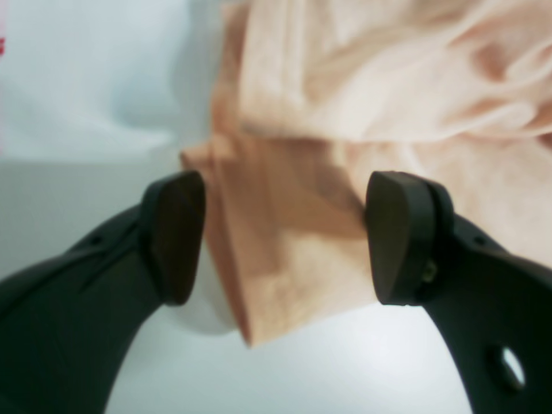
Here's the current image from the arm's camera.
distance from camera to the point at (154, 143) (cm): 12.7
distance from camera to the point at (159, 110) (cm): 12.8
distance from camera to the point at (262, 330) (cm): 12.7
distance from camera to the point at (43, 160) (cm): 12.0
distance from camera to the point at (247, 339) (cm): 12.8
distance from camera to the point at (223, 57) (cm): 13.3
